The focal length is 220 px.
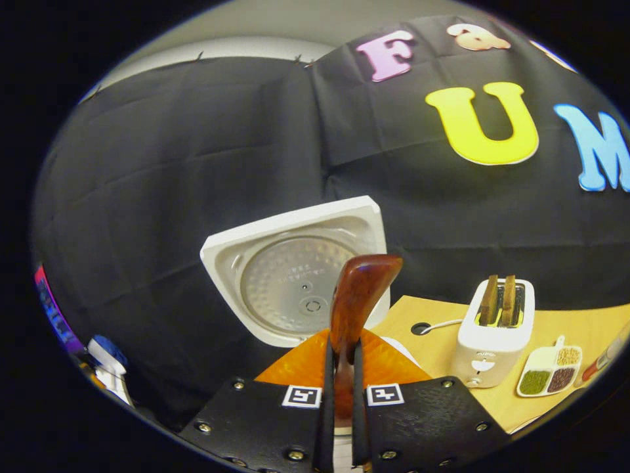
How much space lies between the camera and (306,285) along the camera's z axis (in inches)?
11.68

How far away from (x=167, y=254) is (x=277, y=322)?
66.8cm

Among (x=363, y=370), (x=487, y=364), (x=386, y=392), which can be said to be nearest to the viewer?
(x=386, y=392)

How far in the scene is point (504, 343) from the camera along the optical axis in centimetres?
16.6

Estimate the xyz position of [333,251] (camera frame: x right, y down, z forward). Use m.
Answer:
(0.024, 0.023, 0.278)

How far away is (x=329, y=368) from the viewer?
0.289ft

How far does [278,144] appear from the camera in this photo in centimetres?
96.2

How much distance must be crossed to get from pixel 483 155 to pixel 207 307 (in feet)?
3.809

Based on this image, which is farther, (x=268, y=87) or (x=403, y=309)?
(x=268, y=87)

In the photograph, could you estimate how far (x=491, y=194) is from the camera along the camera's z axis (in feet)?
1.476

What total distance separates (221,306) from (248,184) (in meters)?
0.603

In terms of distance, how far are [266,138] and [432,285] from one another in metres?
1.045

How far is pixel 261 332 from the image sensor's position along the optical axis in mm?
308

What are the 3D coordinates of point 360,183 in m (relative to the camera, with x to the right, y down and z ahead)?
(0.173, -0.234, 0.787)

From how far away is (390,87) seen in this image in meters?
0.557

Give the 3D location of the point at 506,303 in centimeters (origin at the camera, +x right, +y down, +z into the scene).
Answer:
(29.3, 12.0, 21.1)

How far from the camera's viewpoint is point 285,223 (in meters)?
0.256

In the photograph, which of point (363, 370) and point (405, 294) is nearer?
point (363, 370)

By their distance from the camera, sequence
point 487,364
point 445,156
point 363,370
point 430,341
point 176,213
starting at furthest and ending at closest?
point 176,213 → point 445,156 → point 430,341 → point 487,364 → point 363,370

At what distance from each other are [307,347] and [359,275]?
65 mm

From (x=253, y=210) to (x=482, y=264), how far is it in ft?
3.031

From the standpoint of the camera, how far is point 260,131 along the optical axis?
90.2 centimetres
